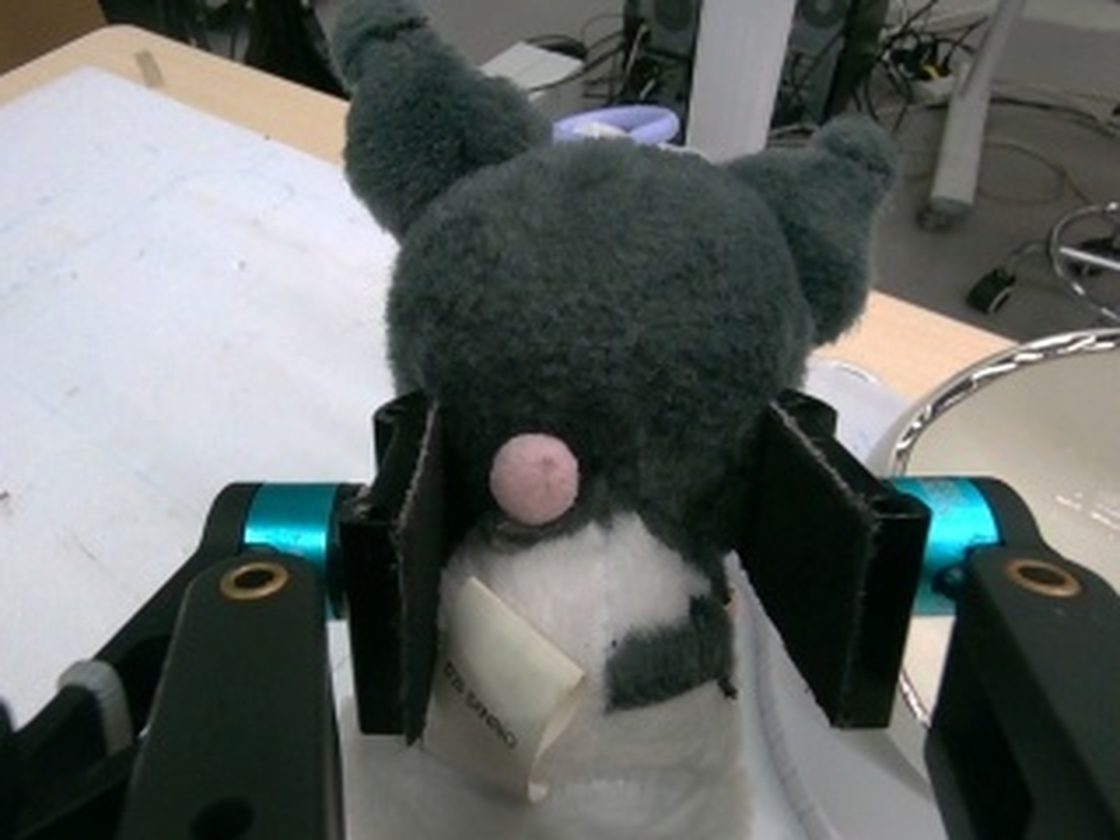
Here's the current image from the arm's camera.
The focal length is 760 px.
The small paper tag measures 1.6 cm across.
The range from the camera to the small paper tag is 8.0 cm.
